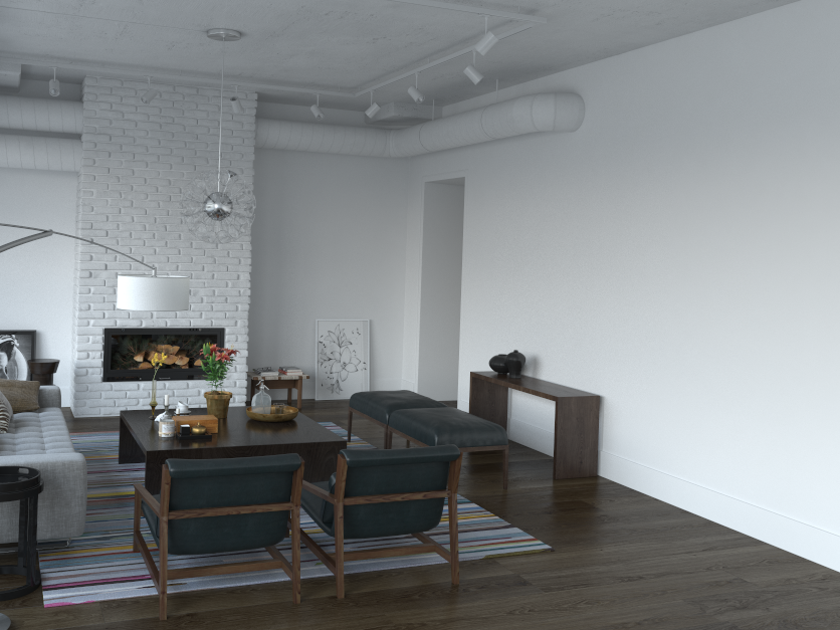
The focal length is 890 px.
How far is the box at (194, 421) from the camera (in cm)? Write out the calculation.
Edges: (173, 417), (218, 426)
Physical size ≈ 31.3 cm
Size in the image = sqrt((218 - 173)^2 + (426 - 417)^2) = 46 px
Depth = focal length * physical size / size in the image = 890 * 31.3 / 46 = 605.6 cm
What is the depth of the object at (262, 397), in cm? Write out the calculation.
Edges: (263, 379), (260, 413)
Physical size ≈ 25.1 cm
Size in the image = sqrt((263 - 260)^2 + (413 - 379)^2) = 34 px
Depth = focal length * physical size / size in the image = 890 * 25.1 / 34 = 657.0 cm
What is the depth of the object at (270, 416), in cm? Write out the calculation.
Edges: (246, 414), (299, 411)
Physical size ≈ 38.5 cm
Size in the image = sqrt((299 - 246)^2 + (414 - 411)^2) = 53 px
Depth = focal length * physical size / size in the image = 890 * 38.5 / 53 = 646.5 cm
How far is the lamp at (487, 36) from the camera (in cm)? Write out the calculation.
Edges: (488, 16), (475, 51)
Physical size ≈ 22.9 cm
Size in the image = sqrt((488 - 475)^2 + (51 - 16)^2) = 37 px
Depth = focal length * physical size / size in the image = 890 * 22.9 / 37 = 550.8 cm
